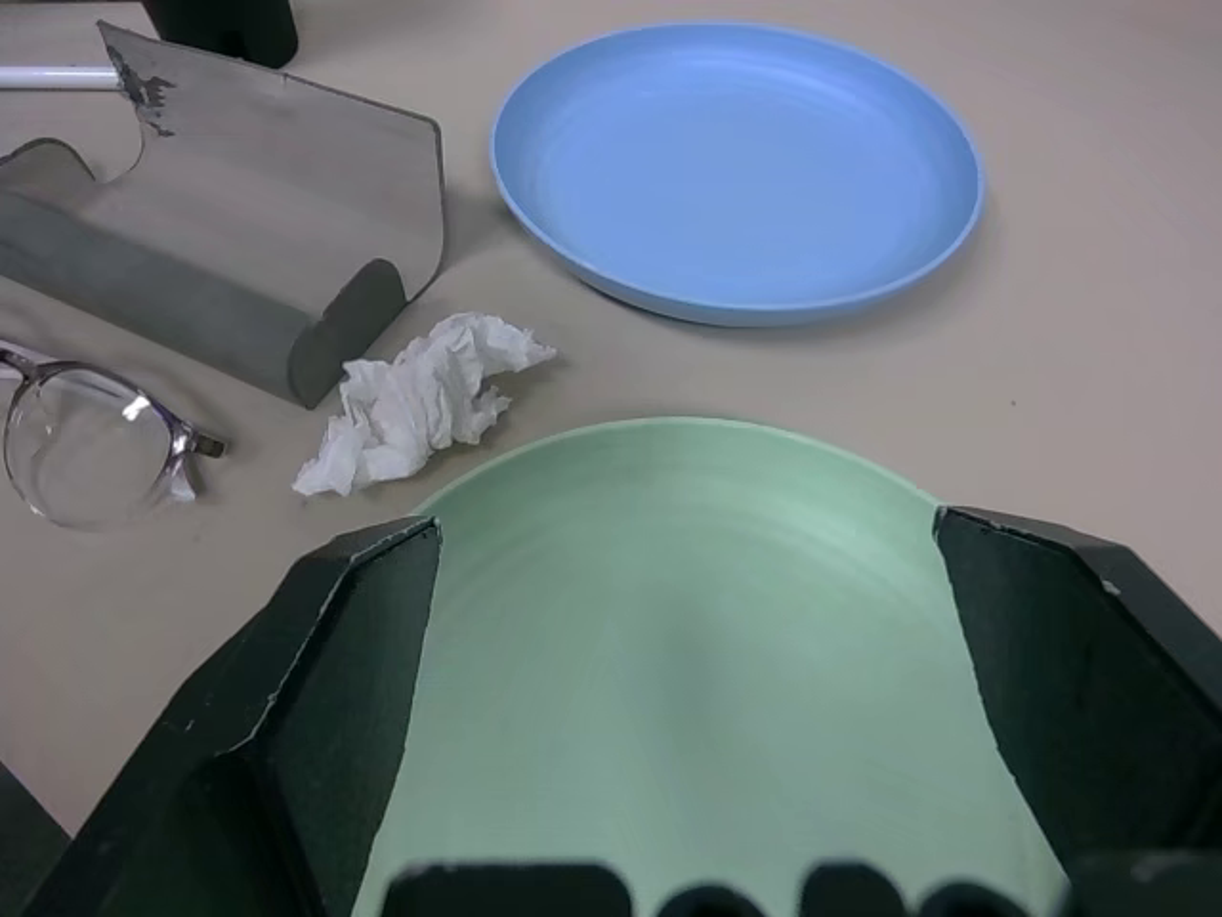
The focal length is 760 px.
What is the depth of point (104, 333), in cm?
25.8
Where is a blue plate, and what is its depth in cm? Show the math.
Pixel: (718, 172)
Edge pixels: (494, 161), (982, 188)
Size in pixels = √((982 - 494)² + (188 - 161)²) = 489 px
True size ≈ 18.4 cm
Distance from the camera = focal length · true size / size in pixels = 760 · 18.4 / 489 = 28.6 cm
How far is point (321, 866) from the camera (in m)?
0.064
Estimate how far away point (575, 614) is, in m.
0.201
